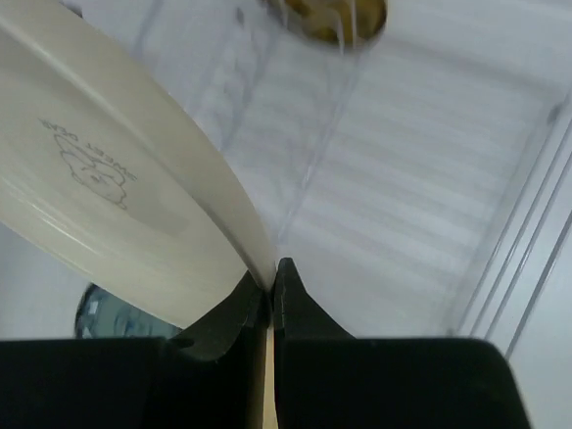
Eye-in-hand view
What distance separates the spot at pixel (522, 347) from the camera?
33.9cm.
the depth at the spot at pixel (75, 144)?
14.5cm.
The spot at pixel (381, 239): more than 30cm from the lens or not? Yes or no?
Yes.
